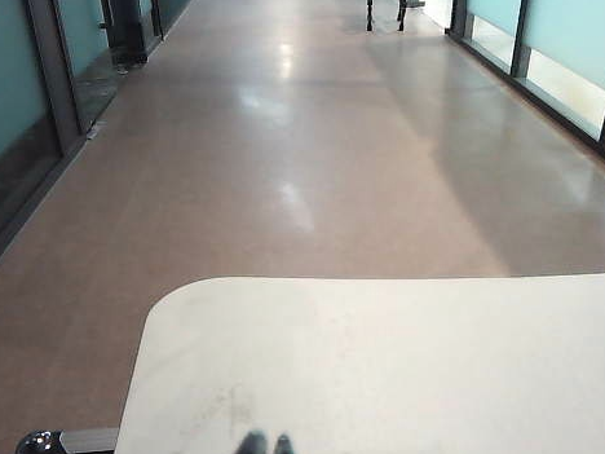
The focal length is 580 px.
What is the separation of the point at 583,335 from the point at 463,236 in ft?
5.37

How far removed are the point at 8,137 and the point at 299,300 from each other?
6.576 ft

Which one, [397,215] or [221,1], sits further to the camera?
[221,1]

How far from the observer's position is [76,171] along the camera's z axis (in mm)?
2482

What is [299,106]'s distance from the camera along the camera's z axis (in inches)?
125.26

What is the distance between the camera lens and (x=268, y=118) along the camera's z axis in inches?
119.81

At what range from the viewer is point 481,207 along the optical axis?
2138 mm

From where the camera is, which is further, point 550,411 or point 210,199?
point 210,199

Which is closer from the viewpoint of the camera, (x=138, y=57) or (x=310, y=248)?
(x=310, y=248)

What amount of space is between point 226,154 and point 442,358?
92.93 inches

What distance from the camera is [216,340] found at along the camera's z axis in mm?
365

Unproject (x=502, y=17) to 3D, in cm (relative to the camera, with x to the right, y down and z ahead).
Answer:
(124.1, -130.2, 361.0)

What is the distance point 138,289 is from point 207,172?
83.3 cm

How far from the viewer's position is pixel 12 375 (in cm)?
143.8

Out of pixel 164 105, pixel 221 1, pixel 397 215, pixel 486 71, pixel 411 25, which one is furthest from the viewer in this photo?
pixel 221 1

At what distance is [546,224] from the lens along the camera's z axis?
6.587 ft

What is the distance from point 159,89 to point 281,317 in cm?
332.3

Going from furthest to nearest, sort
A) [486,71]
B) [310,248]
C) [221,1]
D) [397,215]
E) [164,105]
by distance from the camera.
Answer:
[221,1], [486,71], [164,105], [397,215], [310,248]

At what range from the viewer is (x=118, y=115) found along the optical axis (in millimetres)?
3092

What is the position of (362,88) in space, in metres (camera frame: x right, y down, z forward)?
(0.355, -0.818, 3.451)

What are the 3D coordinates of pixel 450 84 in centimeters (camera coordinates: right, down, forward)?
(89.5, -86.0, 351.6)

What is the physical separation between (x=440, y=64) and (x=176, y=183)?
2.30 meters

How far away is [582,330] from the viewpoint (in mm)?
366
